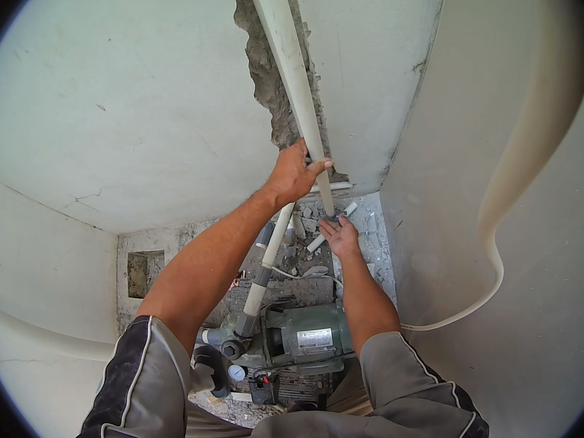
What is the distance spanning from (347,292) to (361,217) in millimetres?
355

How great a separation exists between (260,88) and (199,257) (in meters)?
0.287

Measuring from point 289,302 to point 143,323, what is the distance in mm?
490

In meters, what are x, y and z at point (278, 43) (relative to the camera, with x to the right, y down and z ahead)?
(-0.016, -0.180, 0.179)

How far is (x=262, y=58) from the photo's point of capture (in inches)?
10.86

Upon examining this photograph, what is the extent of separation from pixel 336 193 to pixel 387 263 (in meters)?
0.293

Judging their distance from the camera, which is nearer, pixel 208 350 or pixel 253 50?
pixel 253 50

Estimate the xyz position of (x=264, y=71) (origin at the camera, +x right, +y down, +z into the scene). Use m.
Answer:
(-0.047, -0.237, 0.305)

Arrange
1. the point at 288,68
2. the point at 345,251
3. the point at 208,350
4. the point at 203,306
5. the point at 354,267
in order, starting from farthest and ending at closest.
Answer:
the point at 208,350
the point at 345,251
the point at 354,267
the point at 203,306
the point at 288,68

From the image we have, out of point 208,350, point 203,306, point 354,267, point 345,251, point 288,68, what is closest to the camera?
point 288,68

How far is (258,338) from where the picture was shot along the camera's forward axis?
0.458 metres

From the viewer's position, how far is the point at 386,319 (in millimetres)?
353

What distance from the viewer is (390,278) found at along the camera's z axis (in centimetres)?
66.8

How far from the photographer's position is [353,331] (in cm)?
38.1

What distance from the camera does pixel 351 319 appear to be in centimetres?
40.2

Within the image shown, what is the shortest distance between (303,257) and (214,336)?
398mm

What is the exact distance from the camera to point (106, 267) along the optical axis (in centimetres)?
87.2

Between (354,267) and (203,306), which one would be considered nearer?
(203,306)

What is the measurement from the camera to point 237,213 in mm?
310

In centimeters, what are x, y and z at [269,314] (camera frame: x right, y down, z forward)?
(-5.7, 23.2, 50.8)

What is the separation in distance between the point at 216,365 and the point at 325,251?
0.588 metres

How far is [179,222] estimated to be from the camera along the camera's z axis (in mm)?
887

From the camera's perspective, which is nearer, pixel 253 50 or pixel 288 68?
pixel 288 68
